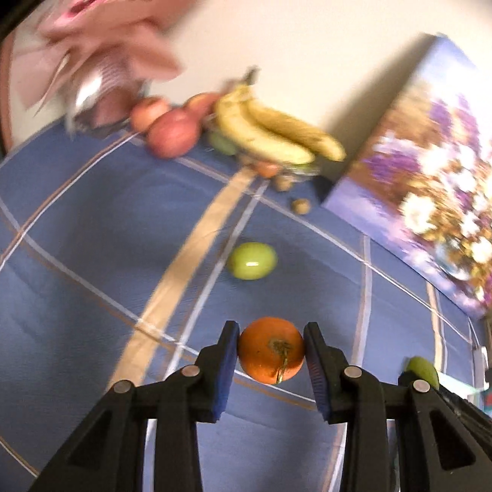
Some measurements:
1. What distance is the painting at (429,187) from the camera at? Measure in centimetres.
Approximately 30.8 centimetres
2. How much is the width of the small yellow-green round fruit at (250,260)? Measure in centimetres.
Approximately 5.2 centimetres
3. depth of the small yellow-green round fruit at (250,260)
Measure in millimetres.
Approximately 233 millimetres
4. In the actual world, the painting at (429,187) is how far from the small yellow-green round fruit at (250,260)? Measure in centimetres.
Approximately 32.6 centimetres
